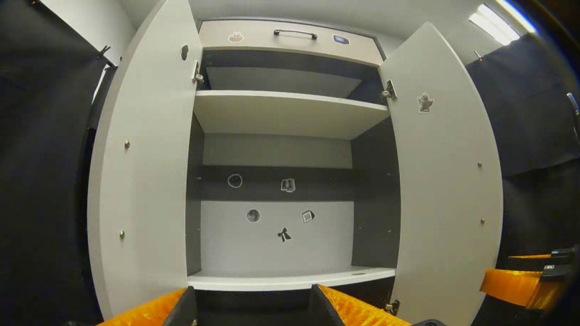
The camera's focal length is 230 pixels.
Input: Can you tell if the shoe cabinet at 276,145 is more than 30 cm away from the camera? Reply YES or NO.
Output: YES
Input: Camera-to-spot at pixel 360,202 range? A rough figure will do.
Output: It's 66 cm away.
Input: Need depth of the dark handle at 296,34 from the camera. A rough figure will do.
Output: Its depth is about 49 cm.
